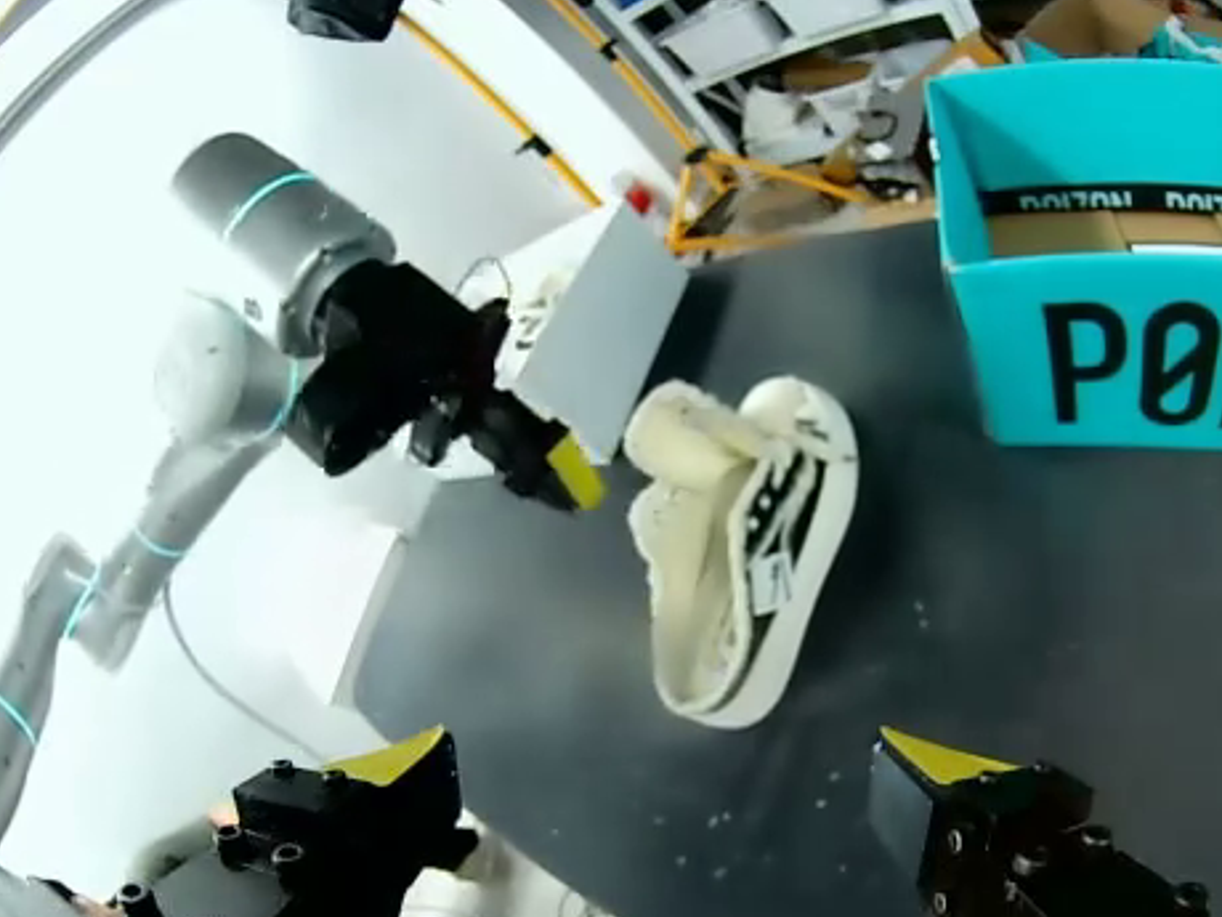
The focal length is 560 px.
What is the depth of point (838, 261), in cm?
51.1
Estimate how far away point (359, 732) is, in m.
1.547
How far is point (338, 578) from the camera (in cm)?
133.1
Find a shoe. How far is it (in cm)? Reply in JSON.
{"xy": [737, 524], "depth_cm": 32.6}
